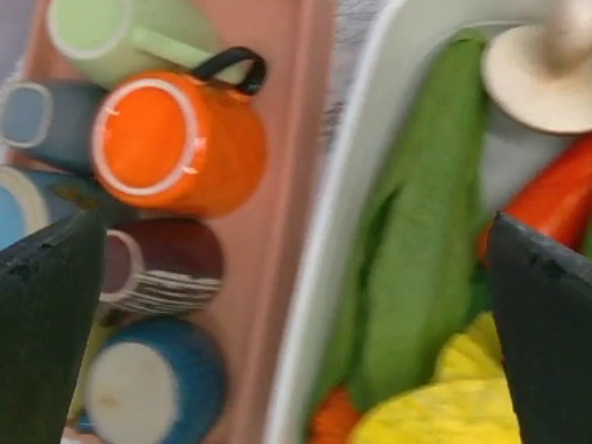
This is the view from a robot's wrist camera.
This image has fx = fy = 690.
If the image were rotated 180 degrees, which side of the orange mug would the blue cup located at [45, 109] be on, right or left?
right
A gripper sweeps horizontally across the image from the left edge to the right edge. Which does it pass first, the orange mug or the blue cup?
the blue cup
